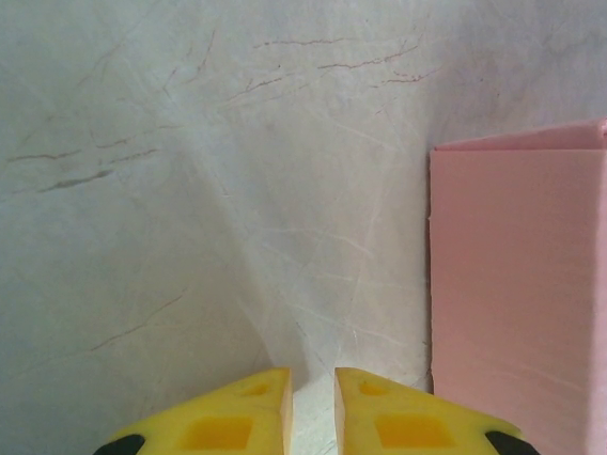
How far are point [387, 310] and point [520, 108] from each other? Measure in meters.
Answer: 0.075 meters
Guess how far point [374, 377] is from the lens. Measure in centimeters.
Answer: 8.2 centimeters
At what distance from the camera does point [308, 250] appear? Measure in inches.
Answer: 3.6 inches
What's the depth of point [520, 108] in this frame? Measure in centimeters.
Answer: 12.6 centimeters
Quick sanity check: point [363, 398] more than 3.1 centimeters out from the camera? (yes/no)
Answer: Yes
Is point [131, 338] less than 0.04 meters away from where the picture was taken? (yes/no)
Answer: No
